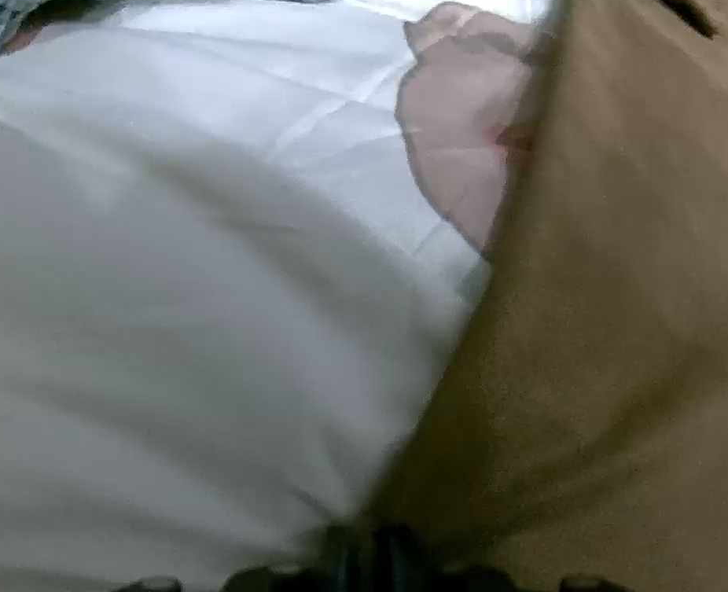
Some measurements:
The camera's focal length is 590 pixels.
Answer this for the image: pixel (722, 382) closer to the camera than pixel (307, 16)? Yes.
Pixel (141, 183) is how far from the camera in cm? 17.9
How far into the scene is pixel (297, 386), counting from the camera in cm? 15.8
